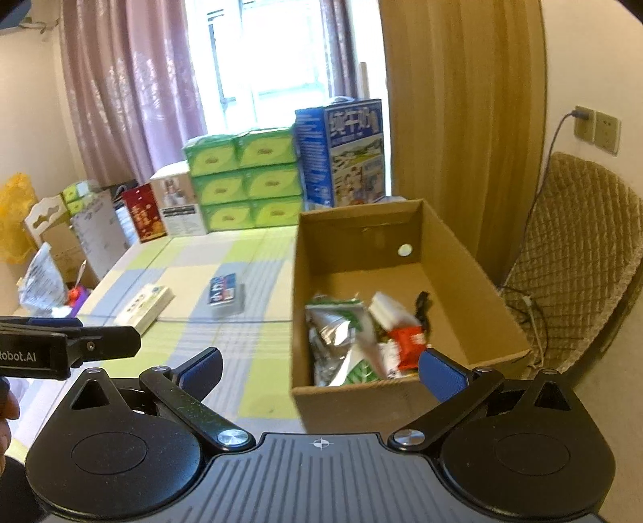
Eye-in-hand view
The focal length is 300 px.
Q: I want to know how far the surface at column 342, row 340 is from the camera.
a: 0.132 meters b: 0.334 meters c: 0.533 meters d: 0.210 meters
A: b: 0.334 meters
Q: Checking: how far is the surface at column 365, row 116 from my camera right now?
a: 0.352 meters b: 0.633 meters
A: b: 0.633 meters
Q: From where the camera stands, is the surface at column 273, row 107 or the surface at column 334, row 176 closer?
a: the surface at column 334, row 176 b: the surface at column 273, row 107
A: a: the surface at column 334, row 176
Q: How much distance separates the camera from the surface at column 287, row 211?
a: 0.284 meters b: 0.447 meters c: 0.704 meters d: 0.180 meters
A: c: 0.704 meters
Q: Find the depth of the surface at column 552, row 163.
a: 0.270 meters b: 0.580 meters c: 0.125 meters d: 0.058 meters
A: b: 0.580 meters
